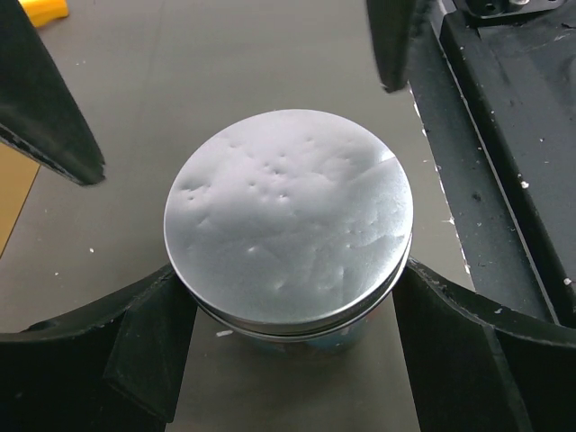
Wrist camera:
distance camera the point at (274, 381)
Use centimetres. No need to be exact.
15
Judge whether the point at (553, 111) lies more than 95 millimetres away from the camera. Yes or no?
yes
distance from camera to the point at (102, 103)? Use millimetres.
248
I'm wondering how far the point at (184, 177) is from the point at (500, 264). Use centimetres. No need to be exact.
16
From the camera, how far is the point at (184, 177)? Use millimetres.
124
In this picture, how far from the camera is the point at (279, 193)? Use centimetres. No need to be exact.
11
